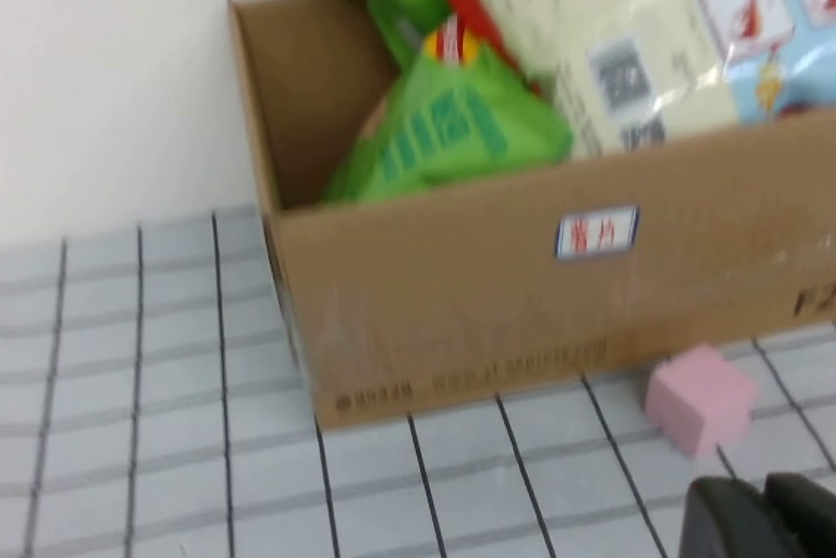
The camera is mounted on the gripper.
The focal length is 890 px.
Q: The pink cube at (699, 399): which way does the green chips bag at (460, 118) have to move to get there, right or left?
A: right
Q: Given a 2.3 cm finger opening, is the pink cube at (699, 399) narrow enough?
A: no
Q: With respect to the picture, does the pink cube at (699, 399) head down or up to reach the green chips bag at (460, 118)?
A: up
